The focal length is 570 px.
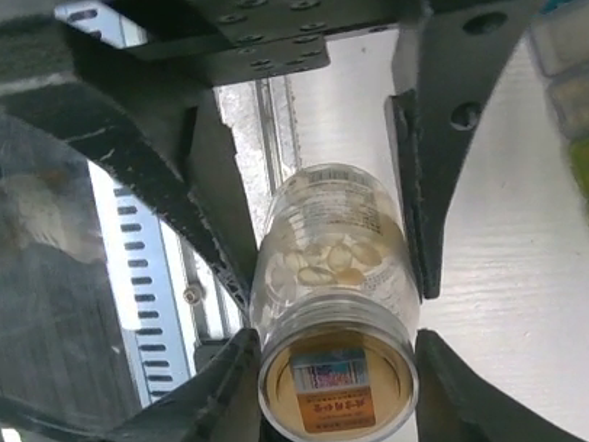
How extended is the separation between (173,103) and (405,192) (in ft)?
0.203

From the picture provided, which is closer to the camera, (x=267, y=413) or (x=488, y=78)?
(x=267, y=413)

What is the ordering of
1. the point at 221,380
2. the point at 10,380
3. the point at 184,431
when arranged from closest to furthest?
the point at 184,431
the point at 221,380
the point at 10,380

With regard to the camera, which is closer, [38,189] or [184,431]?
[184,431]

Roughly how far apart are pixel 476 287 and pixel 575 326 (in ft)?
0.183

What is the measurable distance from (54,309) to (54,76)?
1.013 feet

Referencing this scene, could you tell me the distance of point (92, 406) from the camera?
1.247ft

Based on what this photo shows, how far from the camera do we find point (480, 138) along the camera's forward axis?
0.280 meters

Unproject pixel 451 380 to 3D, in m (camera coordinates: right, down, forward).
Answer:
(0.030, 0.030, 0.102)

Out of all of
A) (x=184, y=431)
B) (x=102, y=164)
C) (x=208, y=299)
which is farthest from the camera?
(x=208, y=299)

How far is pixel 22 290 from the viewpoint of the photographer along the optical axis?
1.237 ft

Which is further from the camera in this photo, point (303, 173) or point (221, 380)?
point (303, 173)

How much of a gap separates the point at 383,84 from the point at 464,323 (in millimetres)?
134

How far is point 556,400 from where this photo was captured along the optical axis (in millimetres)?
292

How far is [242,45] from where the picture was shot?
141mm

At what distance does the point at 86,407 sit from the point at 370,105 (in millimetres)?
272

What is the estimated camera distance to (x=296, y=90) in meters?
0.301

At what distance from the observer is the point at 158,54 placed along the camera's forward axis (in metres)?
0.141

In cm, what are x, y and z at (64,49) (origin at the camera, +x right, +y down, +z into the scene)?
(-3.7, -2.7, 9.7)

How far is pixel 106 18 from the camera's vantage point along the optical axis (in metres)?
0.322

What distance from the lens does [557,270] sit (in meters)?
0.280

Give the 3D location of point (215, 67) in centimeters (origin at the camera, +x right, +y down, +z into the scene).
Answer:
(-2.1, -4.0, 15.6)

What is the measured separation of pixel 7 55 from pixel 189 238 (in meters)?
0.068
